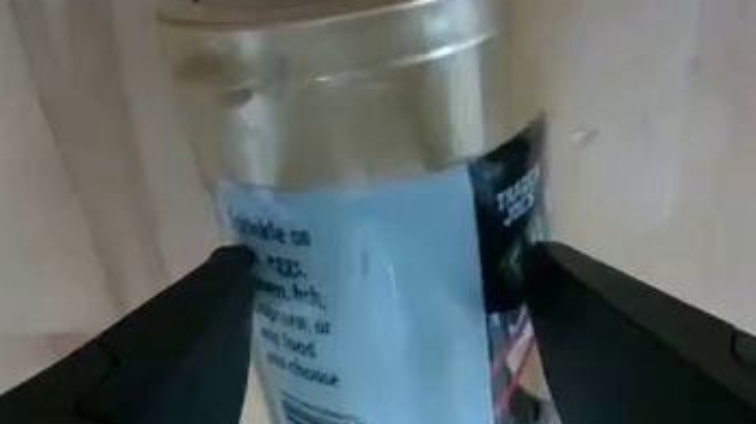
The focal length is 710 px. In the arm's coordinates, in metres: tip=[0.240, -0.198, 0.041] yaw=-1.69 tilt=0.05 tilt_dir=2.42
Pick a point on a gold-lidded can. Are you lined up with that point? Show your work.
Gold-lidded can: at (387, 318)
Going straight down, the gripper lands at: (405, 284)
Error right in the image ≈ -0.003 m
Error up in the image ≈ 0.000 m
Image right, in the arm's axes = (cos(yaw), sin(yaw)) = (cos(-1.69), sin(-1.69)) = (-0.119, -0.993)
Image up, in the arm's axes = (-sin(yaw), cos(yaw)) = (0.993, -0.119)
Move = error right × image right + error up × image up = -0.003 × (-0.119, -0.993) + 0.000 × (0.993, -0.119) = (0.000, 0.003) m
New position = tip + move = (0.240, -0.198) + (0.000, 0.003) = (0.240, -0.195) m
Distance to move = √(0.000² + 0.003²) = 0.003 m
Lined up (within 0.02 m)? 0.003 < 0.02, so yes
